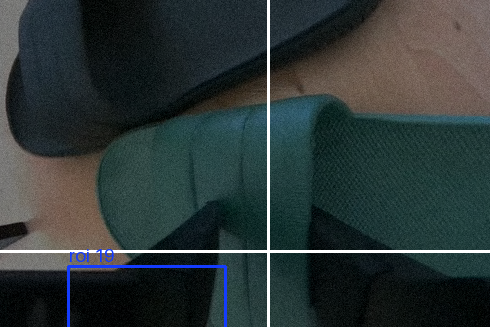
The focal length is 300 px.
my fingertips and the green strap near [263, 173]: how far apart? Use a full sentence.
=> Measured from the fingertips, the green strap near [263, 173] is 1.0 inches away.
